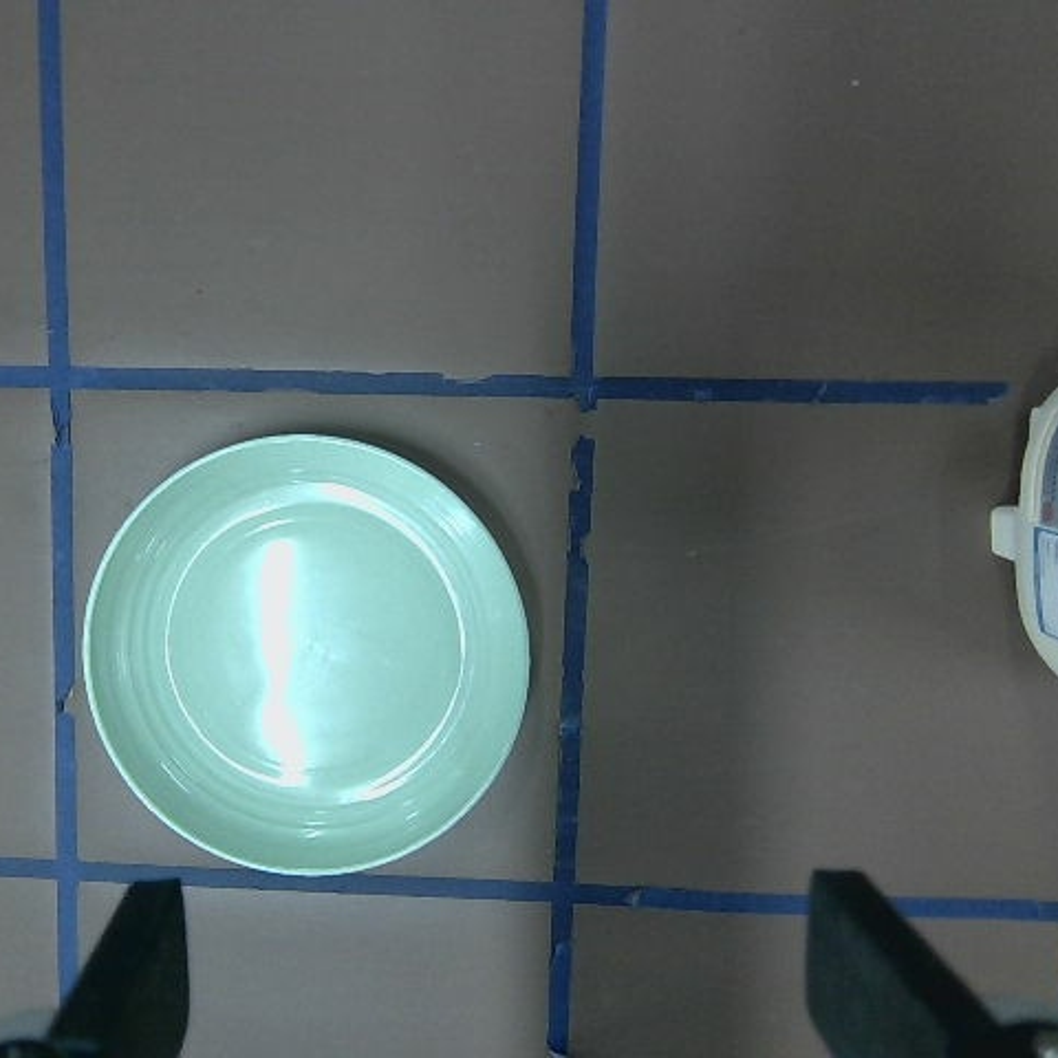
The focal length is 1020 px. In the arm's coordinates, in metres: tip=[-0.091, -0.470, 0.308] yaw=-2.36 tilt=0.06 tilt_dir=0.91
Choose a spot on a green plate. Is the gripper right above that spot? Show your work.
Green plate: at (309, 655)
Going straight down, the gripper lands at: (476, 579)
Error right in the image ~ -0.079 m
Error up in the image ~ -0.037 m
Image right, in the arm's axes = (cos(yaw), sin(yaw)) = (cos(-2.36), sin(-2.36)) = (-0.710, -0.704)
Image up, in the arm's axes = (-sin(yaw), cos(yaw)) = (0.704, -0.710)
Move = error right * image right + error up * image up = -0.079 * (-0.710, -0.704) + (-0.037) * (0.704, -0.710) = (0.030, 0.082) m
Target = tip + move = (-0.091, -0.470) + (0.030, 0.082) = (-0.061, -0.388) m
Length of the move = sqrt(0.030**2 + 0.082**2) = 0.087 m
Lined up (within 0.02 m)? 0.087 >= 0.02, so no
